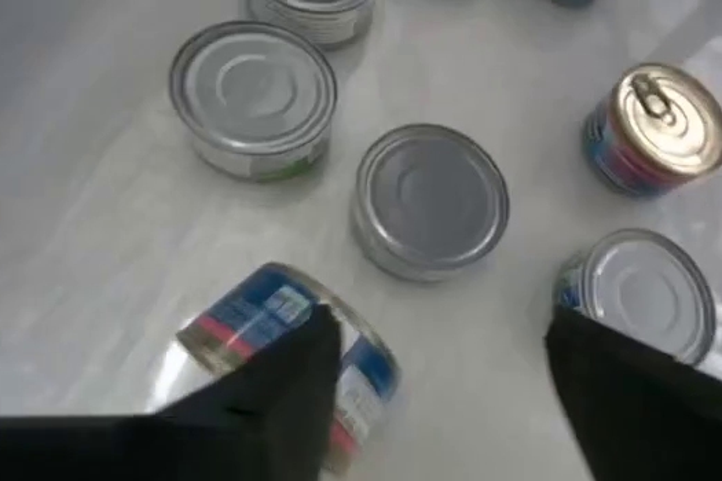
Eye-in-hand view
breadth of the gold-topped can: 76 mm
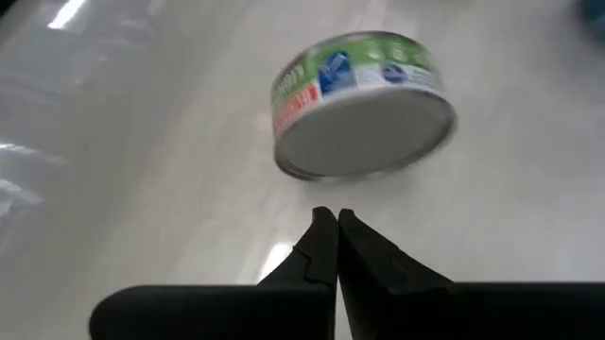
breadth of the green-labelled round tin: 74 mm
